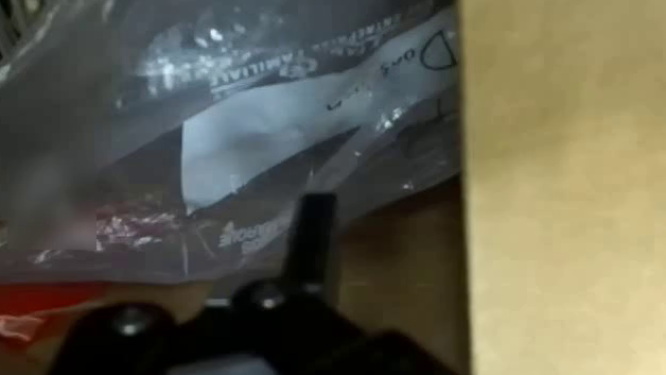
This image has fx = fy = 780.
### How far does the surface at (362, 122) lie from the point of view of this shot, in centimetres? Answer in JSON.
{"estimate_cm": 25.8}

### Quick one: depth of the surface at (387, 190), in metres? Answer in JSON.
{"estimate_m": 0.270}

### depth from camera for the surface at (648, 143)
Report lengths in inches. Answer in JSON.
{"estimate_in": 5.5}

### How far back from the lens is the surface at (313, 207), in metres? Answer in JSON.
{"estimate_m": 0.147}

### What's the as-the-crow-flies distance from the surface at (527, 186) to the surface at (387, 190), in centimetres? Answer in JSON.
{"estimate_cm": 13.0}

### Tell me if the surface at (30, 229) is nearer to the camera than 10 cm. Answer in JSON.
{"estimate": false}

